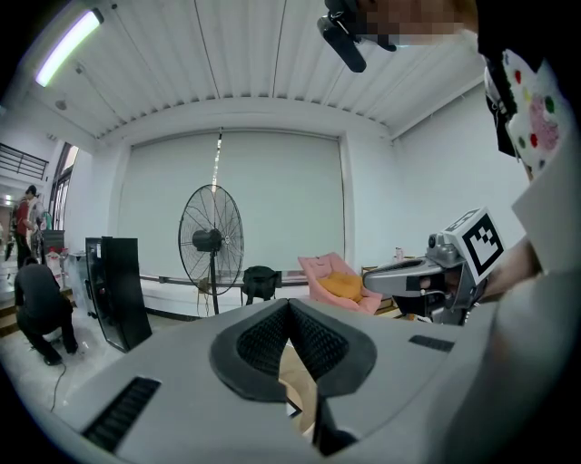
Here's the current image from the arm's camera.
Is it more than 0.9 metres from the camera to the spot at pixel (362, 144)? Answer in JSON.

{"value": true}

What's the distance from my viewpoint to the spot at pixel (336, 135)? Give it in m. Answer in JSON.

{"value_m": 1.79}

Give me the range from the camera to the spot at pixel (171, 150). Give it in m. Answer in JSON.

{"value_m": 1.48}

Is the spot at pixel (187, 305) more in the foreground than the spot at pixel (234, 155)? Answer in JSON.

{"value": true}

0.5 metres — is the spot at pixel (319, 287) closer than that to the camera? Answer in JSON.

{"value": false}

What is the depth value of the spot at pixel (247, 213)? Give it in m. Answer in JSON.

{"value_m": 1.65}

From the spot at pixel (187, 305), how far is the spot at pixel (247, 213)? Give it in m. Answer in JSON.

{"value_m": 1.37}

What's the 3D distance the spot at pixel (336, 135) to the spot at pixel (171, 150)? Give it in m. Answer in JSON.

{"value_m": 2.52}

